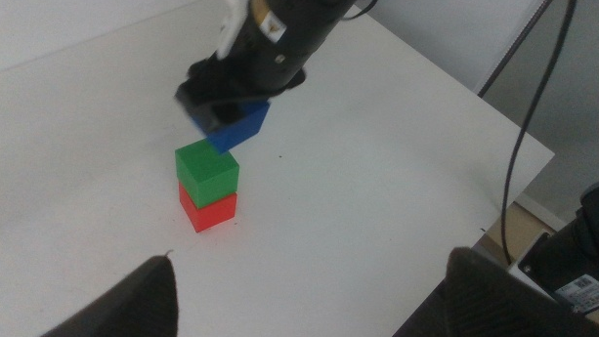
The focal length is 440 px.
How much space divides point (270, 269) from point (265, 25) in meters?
0.304

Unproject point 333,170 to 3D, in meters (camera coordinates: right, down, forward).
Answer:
(0.047, 0.003, 0.606)

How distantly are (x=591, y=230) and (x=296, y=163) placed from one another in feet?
1.137

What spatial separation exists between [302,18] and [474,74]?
2.288 feet

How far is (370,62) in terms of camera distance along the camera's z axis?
74.9 cm

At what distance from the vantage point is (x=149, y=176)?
1.834 ft

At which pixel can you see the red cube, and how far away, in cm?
(210, 210), 49.8 cm

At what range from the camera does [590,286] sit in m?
0.479

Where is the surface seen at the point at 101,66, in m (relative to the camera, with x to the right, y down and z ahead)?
(-0.293, -0.150, 0.658)

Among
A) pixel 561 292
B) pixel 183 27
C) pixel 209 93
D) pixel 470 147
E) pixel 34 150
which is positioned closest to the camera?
pixel 209 93

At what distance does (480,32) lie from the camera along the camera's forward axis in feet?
2.706

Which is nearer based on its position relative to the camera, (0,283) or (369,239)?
(0,283)

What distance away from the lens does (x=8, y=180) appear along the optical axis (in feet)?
1.731

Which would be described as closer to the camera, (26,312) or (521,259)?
(26,312)

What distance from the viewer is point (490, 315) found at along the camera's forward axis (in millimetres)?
95

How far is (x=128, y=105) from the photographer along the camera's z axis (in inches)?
24.56

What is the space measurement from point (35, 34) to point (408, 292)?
60.6 centimetres

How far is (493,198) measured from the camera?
61.8cm
